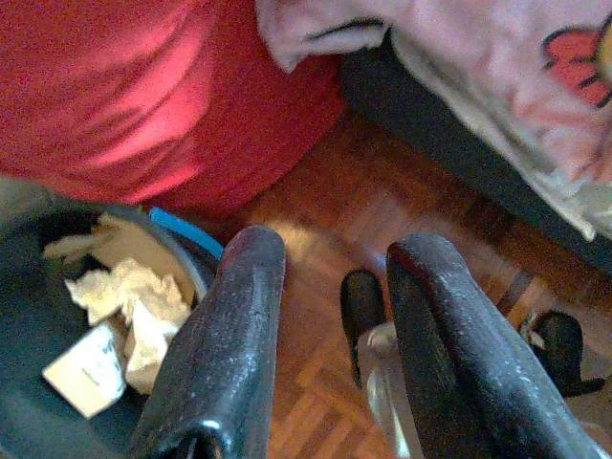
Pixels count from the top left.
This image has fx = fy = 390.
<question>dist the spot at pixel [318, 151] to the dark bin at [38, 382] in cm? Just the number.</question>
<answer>50.6</answer>
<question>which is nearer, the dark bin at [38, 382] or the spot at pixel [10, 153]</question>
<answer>spot at pixel [10, 153]</answer>
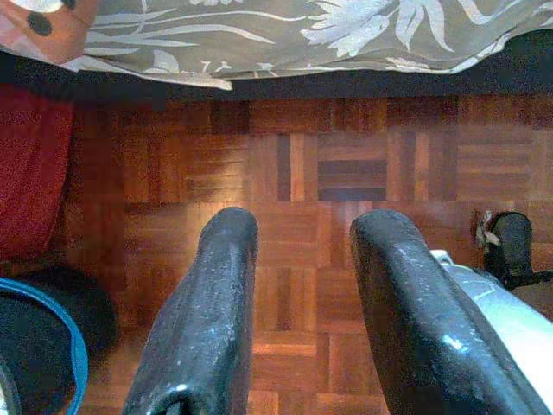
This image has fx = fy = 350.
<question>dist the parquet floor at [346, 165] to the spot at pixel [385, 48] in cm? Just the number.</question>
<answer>31.0</answer>
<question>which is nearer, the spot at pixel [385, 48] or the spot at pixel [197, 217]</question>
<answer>spot at pixel [385, 48]</answer>
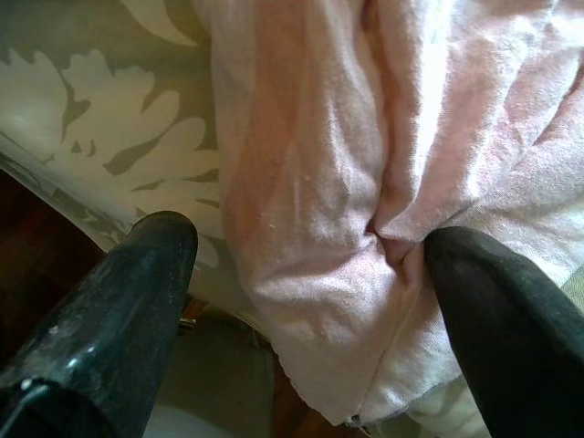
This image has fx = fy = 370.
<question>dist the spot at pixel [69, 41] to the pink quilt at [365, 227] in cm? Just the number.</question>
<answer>9.9</answer>
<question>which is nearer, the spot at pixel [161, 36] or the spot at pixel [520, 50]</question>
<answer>spot at pixel [520, 50]</answer>
